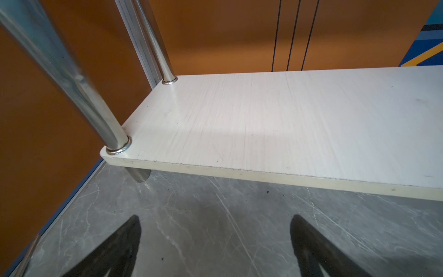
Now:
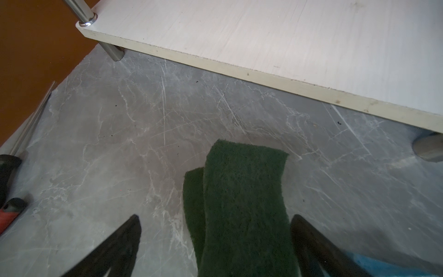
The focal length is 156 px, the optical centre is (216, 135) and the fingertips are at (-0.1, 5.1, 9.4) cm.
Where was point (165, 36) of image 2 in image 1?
[246, 154]
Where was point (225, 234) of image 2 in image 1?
out of view
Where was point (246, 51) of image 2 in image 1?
[367, 161]
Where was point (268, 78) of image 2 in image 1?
[429, 192]
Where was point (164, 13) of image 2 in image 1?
[224, 126]
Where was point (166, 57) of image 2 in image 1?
[253, 179]
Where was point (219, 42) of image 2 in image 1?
[325, 155]
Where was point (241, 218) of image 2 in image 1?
out of view
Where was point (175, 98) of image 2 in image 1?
[252, 223]
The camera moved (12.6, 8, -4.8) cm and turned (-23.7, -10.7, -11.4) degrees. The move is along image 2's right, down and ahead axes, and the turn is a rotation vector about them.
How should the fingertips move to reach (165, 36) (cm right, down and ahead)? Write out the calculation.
Same point in image 1: (246, 154)
Lens distortion: small
Without the rotation = (246, 154) rotated by (23.7, 10.7, 11.4) degrees = (281, 97)
Disparity in x = 281 - 165 = 116 px
Pixels from centre = 281 - 216 = 65 px
Depth = (focal length * move right - pixels from centre * move ahead) / disparity = (156 * 12.6 - 65 * (-4.8)) / 116 = (1965.6 - (-312)) / 116 = 2277.6 / 116 = 19.6 cm
Right of the camera ~ -6.4 cm
Down from the camera ~ -11.7 cm
Offset = (right, down, depth) - fingertips = (-6.4, -11.7, 19.6) - (-0.1, 5.1, 9.4) = (-6.3, -16.8, 10.2) cm
Between the fingers? no
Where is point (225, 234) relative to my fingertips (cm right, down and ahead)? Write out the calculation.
Same point in image 1: out of view, so can't triangulate
Depth ~ 11.7 cm
Right of the camera ~ 0.7 cm
Down from the camera ~ 7.0 cm
Offset = (right, down, depth) - fingertips = (0.7, 7.0, 11.7) - (-0.1, 5.1, 9.4) = (0.8, 1.9, 2.3) cm
Between the fingers? no
